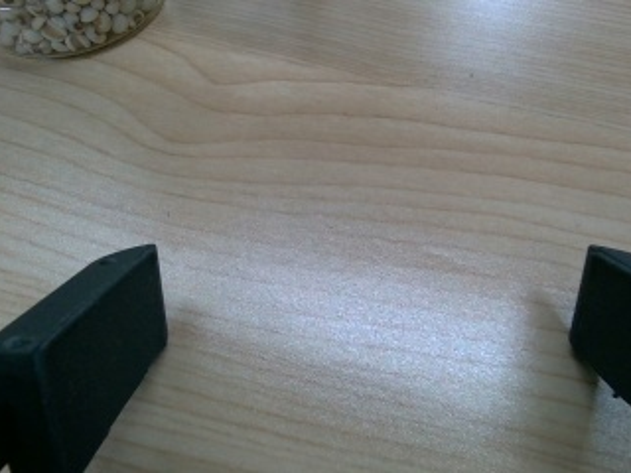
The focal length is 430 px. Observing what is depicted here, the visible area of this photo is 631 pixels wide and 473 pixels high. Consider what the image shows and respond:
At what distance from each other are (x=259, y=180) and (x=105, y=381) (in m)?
0.065

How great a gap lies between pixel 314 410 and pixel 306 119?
0.081 metres

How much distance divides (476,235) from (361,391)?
4.9 cm

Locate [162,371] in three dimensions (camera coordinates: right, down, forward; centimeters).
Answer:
(-3.4, 3.0, 9.6)

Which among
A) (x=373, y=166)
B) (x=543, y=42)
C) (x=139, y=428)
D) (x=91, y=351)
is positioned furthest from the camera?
(x=543, y=42)

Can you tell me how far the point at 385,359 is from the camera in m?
0.095

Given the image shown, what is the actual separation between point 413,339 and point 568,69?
0.342 ft

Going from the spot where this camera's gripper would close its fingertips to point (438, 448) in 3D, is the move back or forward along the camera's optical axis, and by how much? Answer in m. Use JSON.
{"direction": "back", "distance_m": 0.025}

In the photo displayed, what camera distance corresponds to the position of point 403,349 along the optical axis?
96 mm

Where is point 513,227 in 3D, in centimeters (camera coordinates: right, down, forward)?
(5.2, -0.2, 11.0)

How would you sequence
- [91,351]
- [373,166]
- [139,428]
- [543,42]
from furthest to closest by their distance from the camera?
[543,42] → [373,166] → [139,428] → [91,351]

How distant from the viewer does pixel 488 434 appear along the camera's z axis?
0.088 meters

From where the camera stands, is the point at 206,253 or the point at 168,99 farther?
the point at 168,99

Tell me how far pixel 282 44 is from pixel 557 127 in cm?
9.0

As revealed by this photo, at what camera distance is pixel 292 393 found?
9.3 centimetres

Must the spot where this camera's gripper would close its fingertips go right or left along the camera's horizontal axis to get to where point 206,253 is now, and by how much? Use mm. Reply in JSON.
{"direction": "left", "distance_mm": 40}

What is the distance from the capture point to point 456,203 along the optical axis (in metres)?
0.113

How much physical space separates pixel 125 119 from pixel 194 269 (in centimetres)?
5.6

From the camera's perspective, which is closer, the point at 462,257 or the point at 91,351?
the point at 91,351

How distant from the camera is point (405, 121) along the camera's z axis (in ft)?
0.415

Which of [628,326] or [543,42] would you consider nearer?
[628,326]

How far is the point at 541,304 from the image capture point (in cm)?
10.0

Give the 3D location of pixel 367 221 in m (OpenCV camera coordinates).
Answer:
(0.014, -0.004, 0.111)

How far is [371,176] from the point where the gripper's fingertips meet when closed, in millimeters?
24

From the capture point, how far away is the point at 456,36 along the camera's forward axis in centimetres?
14.2

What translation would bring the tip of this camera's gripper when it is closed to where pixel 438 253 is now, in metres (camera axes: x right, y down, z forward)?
(0.019, -0.002, -0.005)

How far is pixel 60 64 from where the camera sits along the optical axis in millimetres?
141
